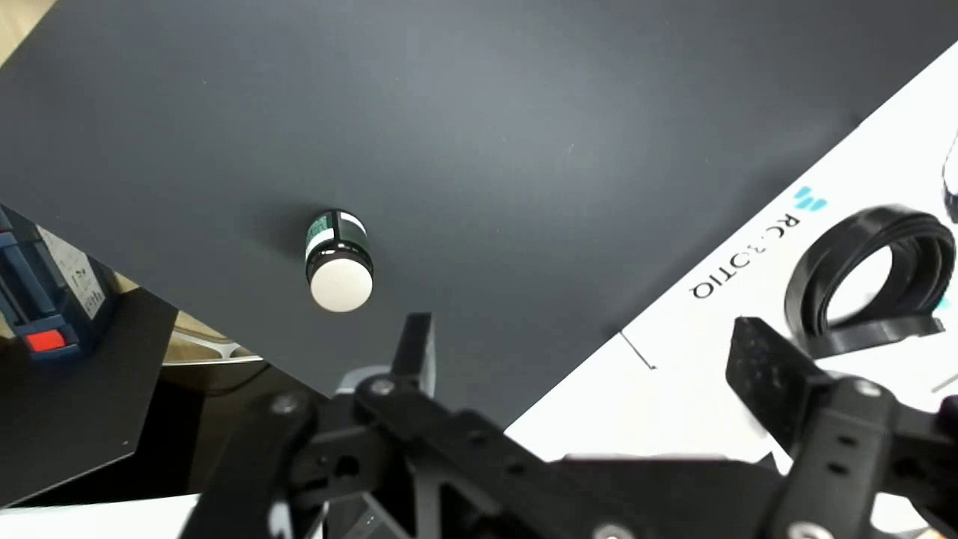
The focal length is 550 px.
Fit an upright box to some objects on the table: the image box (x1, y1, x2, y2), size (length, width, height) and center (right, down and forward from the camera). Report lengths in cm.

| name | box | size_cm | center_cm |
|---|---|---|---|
| small pill bottle | [305, 210, 373, 313] | [5.8, 5.6, 11.8] | [-13.8, -1.6, 54.6] |

